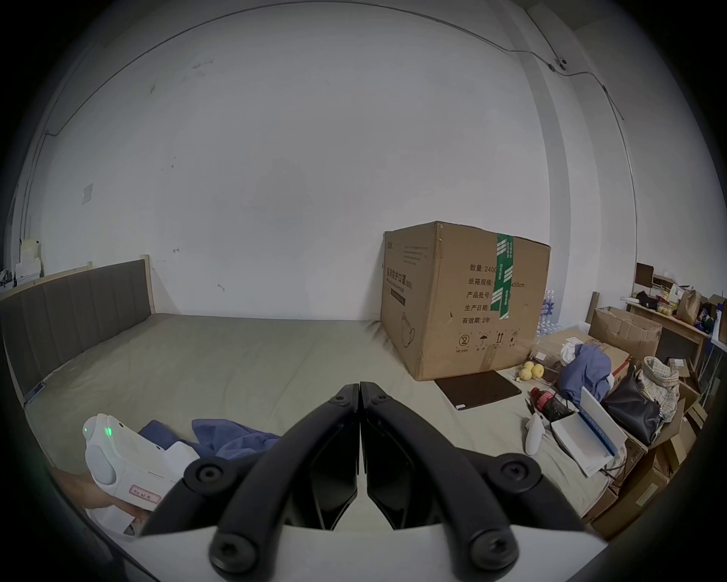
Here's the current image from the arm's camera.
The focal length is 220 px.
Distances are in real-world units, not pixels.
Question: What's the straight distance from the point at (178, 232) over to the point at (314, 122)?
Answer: roughly 100.3 centimetres

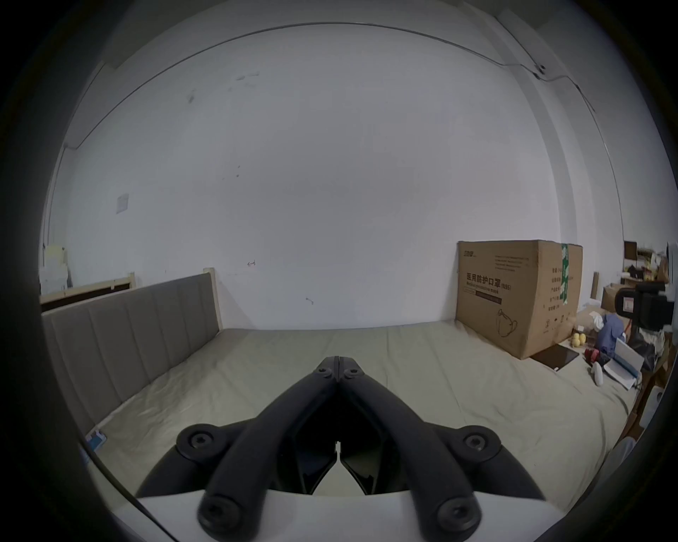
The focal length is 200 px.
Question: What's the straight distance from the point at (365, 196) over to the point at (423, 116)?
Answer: roughly 74.9 centimetres

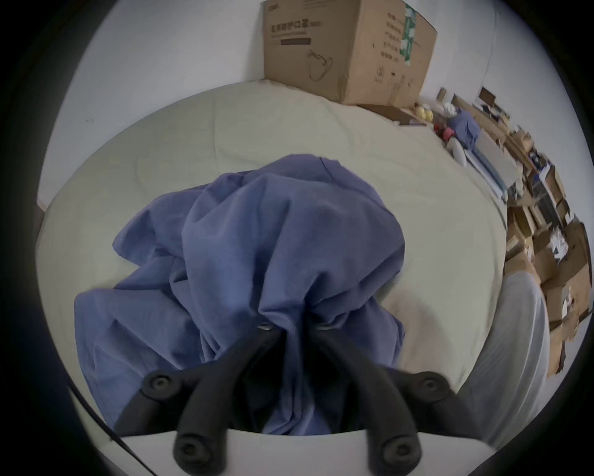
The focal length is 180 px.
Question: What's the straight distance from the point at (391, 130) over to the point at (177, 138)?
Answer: roughly 51.1 centimetres

